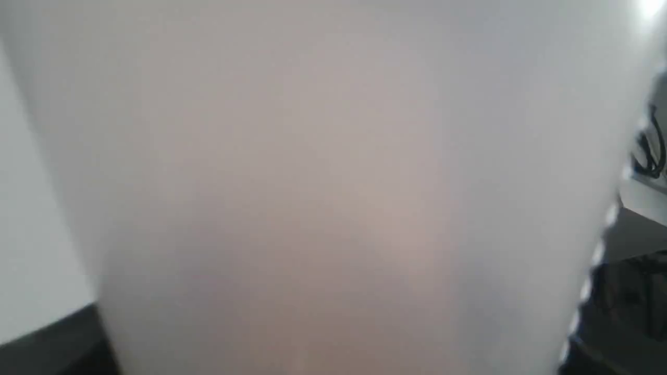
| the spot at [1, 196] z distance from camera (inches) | 9.1 |
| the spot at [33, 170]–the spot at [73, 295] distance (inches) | 2.7 |
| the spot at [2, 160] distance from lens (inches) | 9.3 |
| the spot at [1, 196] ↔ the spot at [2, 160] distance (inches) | 0.8 |
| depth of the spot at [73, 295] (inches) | 9.4 |
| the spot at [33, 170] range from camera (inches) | 9.7 |
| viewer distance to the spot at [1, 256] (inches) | 8.7 |
